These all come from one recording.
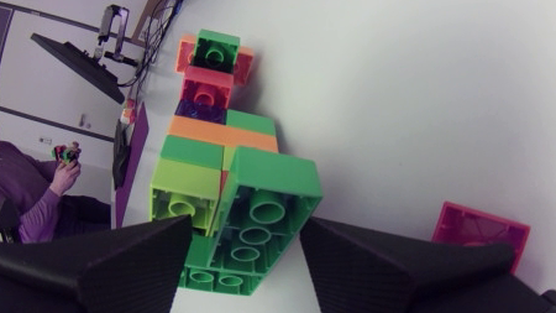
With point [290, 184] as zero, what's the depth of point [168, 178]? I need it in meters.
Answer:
approximately 0.021 meters
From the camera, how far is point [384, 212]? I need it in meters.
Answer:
approximately 0.116 meters
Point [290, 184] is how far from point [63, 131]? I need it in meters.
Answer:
approximately 2.956 meters
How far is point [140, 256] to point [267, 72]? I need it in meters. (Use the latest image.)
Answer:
approximately 0.181 meters
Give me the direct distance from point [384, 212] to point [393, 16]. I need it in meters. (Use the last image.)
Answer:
approximately 0.101 meters
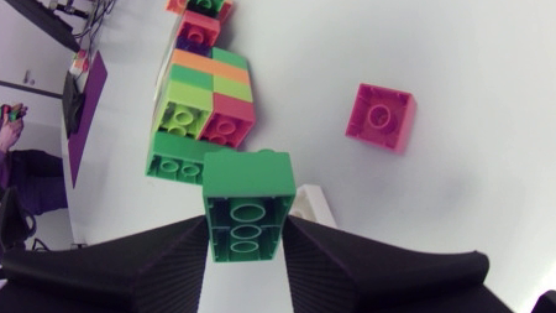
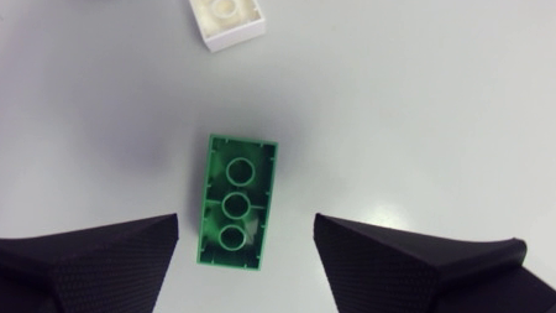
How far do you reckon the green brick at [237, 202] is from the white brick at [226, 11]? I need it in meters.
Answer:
approximately 0.094 meters
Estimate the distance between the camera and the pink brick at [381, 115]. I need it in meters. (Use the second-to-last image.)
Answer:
approximately 0.148 meters
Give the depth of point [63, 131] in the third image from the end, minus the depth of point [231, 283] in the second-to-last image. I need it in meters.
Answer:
1.948 meters
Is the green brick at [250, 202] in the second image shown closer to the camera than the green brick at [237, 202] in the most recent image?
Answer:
yes
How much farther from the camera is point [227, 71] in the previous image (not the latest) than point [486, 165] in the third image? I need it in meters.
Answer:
0.053 meters
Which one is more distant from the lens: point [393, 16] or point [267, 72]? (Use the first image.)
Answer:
point [267, 72]
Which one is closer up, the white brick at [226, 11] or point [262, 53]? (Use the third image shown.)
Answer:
the white brick at [226, 11]
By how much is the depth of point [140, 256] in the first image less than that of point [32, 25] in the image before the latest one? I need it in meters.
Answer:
1.497 meters
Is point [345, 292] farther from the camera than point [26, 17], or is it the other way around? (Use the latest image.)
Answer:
point [26, 17]
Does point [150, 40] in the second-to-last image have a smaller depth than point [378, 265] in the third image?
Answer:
no
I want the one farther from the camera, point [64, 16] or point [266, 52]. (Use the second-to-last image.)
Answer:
point [64, 16]
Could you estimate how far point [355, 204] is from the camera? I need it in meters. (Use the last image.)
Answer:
approximately 0.153 meters
